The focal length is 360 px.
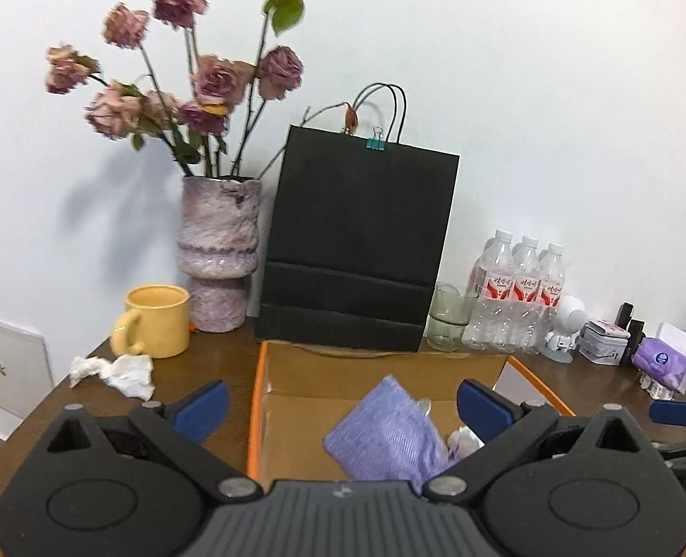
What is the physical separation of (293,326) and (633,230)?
0.806 meters

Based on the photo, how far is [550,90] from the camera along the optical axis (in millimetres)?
563

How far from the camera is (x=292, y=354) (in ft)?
1.330

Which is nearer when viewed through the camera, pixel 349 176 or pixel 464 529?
pixel 464 529

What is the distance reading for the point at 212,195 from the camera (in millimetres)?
473

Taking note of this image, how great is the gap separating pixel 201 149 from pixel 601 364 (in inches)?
35.34

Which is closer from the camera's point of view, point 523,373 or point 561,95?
point 523,373

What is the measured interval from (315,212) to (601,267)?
658 millimetres

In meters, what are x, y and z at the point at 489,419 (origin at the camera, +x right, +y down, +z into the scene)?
(0.051, 0.049, 0.111)

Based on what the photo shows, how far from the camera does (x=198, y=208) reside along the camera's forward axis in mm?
479

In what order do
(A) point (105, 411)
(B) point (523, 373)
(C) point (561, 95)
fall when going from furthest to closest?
1. (C) point (561, 95)
2. (B) point (523, 373)
3. (A) point (105, 411)

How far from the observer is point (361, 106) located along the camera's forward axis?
57.1 centimetres

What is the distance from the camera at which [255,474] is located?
207mm

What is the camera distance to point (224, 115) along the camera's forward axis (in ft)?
1.266

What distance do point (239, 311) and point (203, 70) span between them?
0.372 m

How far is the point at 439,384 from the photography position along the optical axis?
17.64 inches

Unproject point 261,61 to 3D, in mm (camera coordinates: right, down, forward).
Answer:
(-102, -275, 386)

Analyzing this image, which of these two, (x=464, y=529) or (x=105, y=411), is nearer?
(x=464, y=529)

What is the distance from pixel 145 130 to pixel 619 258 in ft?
3.190

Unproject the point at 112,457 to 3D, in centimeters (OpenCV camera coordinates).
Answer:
(-4.9, 3.7, 5.7)

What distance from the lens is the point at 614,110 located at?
0.569 meters

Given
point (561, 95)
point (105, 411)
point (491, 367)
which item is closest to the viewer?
point (105, 411)

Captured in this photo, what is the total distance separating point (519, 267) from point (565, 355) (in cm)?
23.7
